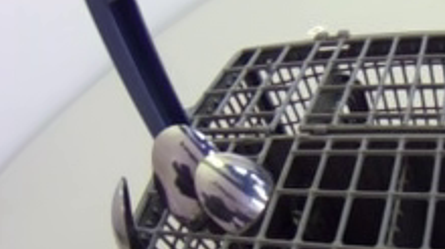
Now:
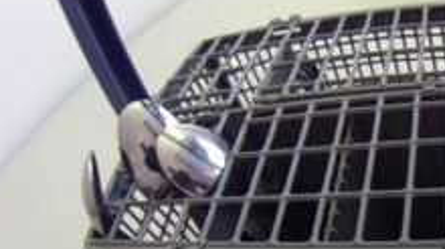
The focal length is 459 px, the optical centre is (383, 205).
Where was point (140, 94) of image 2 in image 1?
moved
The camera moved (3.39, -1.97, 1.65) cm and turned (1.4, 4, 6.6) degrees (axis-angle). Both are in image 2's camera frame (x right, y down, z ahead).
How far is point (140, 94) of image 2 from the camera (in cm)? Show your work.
Same point in image 1: it moved, so can't triangulate
Depth by eye ≈ 18.8 cm
